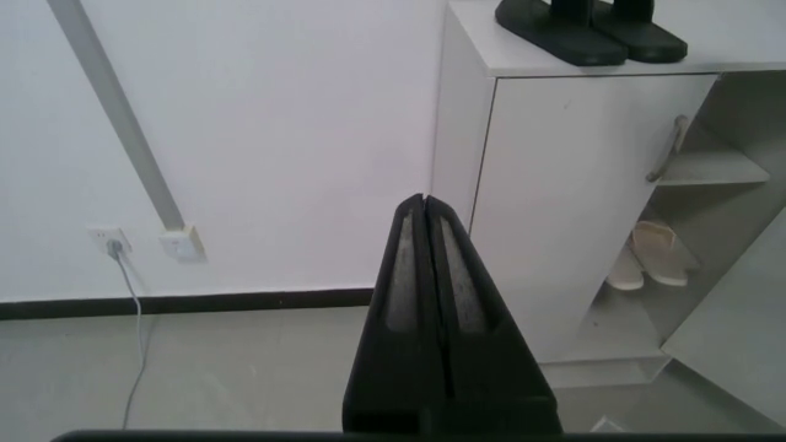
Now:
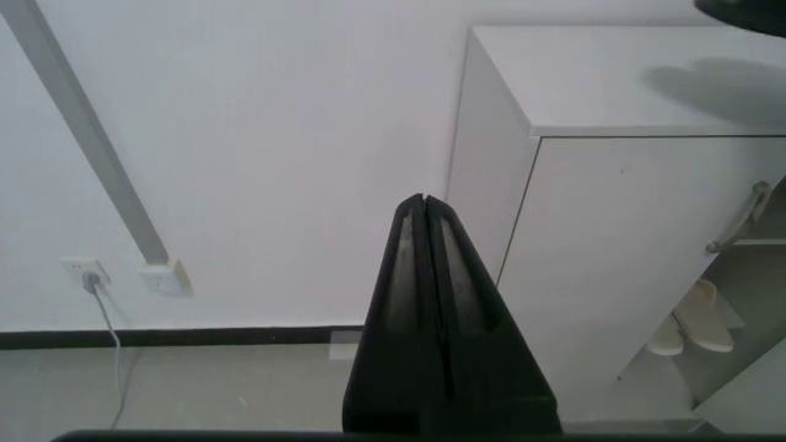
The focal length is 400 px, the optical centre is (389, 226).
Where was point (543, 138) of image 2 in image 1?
[498, 78]
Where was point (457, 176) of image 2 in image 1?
[440, 136]
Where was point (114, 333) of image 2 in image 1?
[137, 299]
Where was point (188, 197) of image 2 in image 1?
[204, 165]
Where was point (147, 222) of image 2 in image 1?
[167, 190]
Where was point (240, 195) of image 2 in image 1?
[250, 162]
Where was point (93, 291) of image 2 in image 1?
[117, 258]
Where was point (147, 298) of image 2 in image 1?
[166, 265]
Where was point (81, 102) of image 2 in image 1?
[112, 79]
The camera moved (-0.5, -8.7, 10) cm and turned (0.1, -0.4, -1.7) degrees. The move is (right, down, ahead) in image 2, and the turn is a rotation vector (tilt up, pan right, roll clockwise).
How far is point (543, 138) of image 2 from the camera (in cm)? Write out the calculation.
Match in image 1: (498, 78)
Lens distortion: small
Corrected for the turn = (498, 78) rotated by (-0.1, 0.4, 1.7) degrees = (505, 82)
Parallax in y = 82 - 138 = -56 px
Pixels from centre = 82 - 226 = -144 px
Depth = (focal length * move down - pixels from centre * move ahead) / parallax = (400 * (-8.7) - (-144) * 10) / (-56) = (-3480 - (-1440)) / (-56) = -2040 / (-56) = 36.4 cm
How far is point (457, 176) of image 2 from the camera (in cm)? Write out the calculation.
Match in image 1: (440, 136)
Lens distortion: small
Corrected for the turn = (440, 136) rotated by (-0.1, 0.4, 1.7) degrees = (445, 138)
Parallax in y = 138 - 176 = -38 px
Pixels from centre = 138 - 226 = -88 px
Depth = (focal length * move down - pixels from centre * move ahead) / parallax = (400 * (-8.7) - (-88) * 10) / (-38) = (-3480 - (-880)) / (-38) = -2600 / (-38) = 68.4 cm
